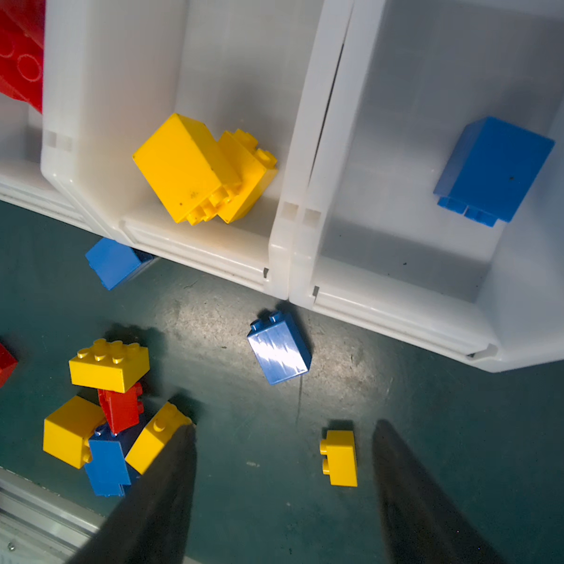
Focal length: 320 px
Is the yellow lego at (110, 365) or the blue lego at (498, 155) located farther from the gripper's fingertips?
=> The yellow lego
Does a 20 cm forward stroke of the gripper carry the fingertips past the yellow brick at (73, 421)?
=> Yes
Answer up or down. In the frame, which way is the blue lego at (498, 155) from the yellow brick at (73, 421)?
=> Up
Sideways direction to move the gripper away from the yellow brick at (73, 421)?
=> Right
